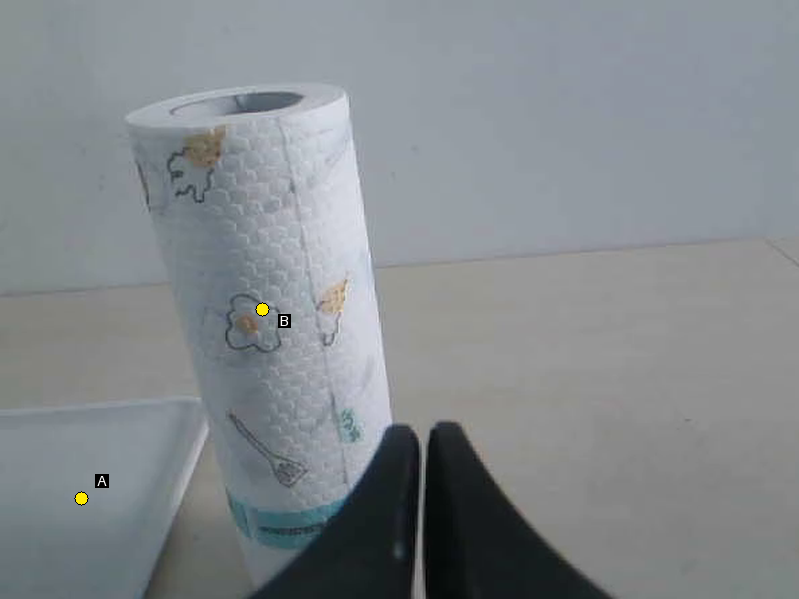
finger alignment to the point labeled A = 21.3 cm to the left and 19.4 cm down
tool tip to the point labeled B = 14.0 cm
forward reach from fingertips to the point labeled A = 24.7 cm
